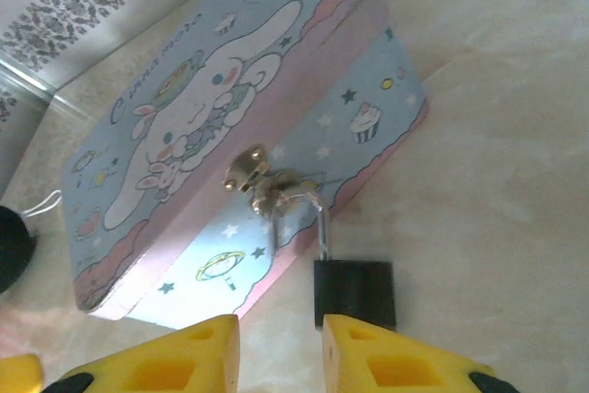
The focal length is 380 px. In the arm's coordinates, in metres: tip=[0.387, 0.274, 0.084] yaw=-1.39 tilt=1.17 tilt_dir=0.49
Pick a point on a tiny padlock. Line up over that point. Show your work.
Tiny padlock: pixel (354, 293)
Going straight down, the gripper lands at: (396, 375)
Error right in the image ≈ -0.004 m
Error up in the image ≈ 0.027 m
Image right, in the arm's axes = (cos(yaw), sin(yaw)) = (cos(-1.39), sin(-1.39)) = (0.180, -0.984)
Image up, in the arm's axes = (-sin(yaw), cos(yaw)) = (0.984, 0.180)
Move = error right × image right + error up × image up = -0.004 × (0.180, -0.984) + 0.027 × (0.984, 0.180) = (0.026, 0.009) m
Goal = tip + move = (0.387, 0.274) + (0.026, 0.009) = (0.413, 0.283) m
Length of the move = √(0.026² + 0.009²) = 0.028 m
Lined up to begin with (within 0.02 m)? 0.028 ≥ 0.02, so no
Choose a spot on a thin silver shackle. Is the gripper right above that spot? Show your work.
Thin silver shackle: pixel (323, 230)
Going straight down, the gripper lands at: (396, 375)
Error right in the image ≈ -0.013 m
Error up in the image ≈ 0.056 m
Image right, in the arm's axes = (cos(yaw), sin(yaw)) = (cos(-1.39), sin(-1.39)) = (0.180, -0.984)
Image up, in the arm's axes = (-sin(yaw), cos(yaw)) = (0.984, 0.180)
Move = error right × image right + error up × image up = -0.013 × (0.180, -0.984) + 0.056 × (0.984, 0.180) = (0.053, 0.023) m
Goal = tip + move = (0.387, 0.274) + (0.053, 0.023) = (0.440, 0.297) m
Length of the move = √(0.053² + 0.023²) = 0.058 m
Lined up (within 0.02 m)? 0.058 ≥ 0.02, so no
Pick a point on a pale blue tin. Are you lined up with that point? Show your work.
Pale blue tin: pixel (201, 117)
Going straight down, the gripper lands at: (396, 375)
Error right in the image ≈ -0.036 m
Error up in the image ≈ 0.093 m
Image right, in the arm's axes = (cos(yaw), sin(yaw)) = (cos(-1.39), sin(-1.39)) = (0.180, -0.984)
Image up, in the arm's axes = (-sin(yaw), cos(yaw)) = (0.984, 0.180)
Move = error right × image right + error up × image up = -0.036 × (0.180, -0.984) + 0.093 × (0.984, 0.180) = (0.085, 0.052) m
Goal = tip + move = (0.387, 0.274) + (0.085, 0.052) = (0.472, 0.326) m
Length of the move = √(0.085² + 0.052²) = 0.100 m
Lined up (within 0.02 m)? 0.100 ≥ 0.02, so no
